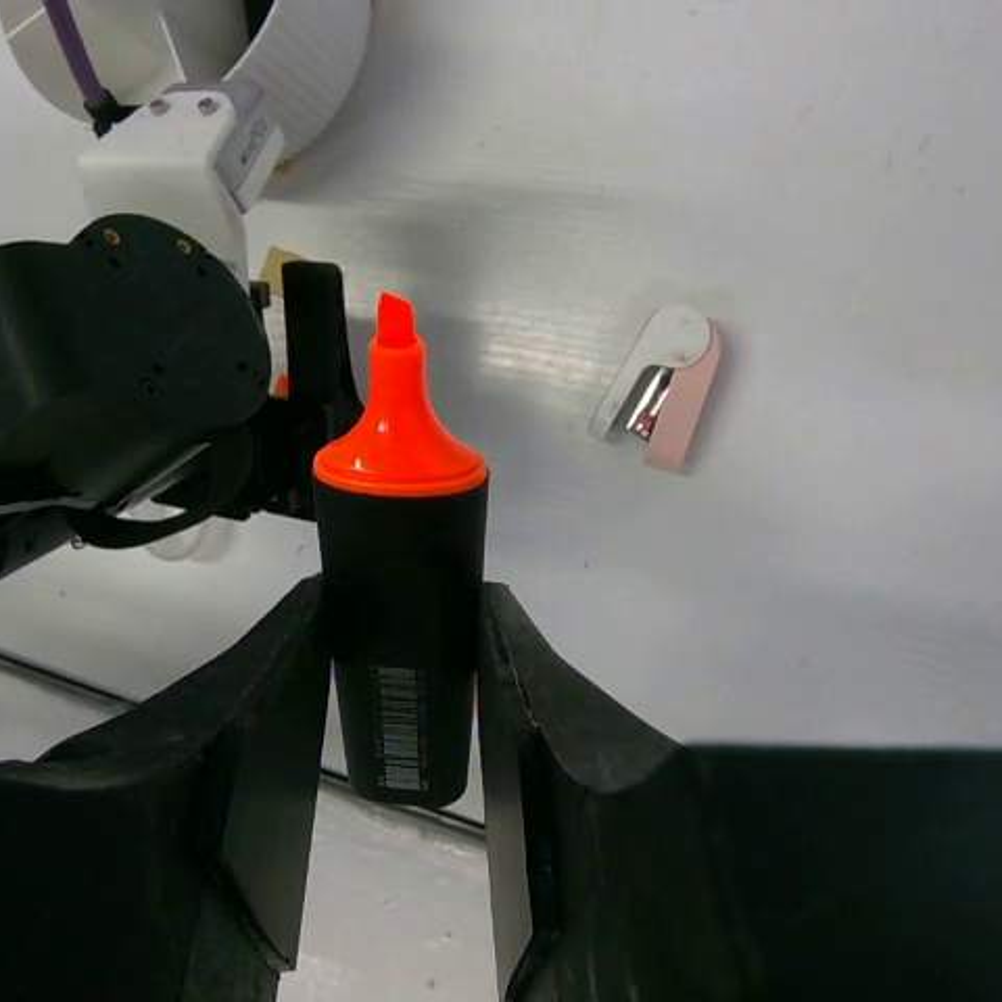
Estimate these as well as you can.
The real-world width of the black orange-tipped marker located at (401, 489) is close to 0.026 metres.
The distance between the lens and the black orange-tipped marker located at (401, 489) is 0.122 metres.
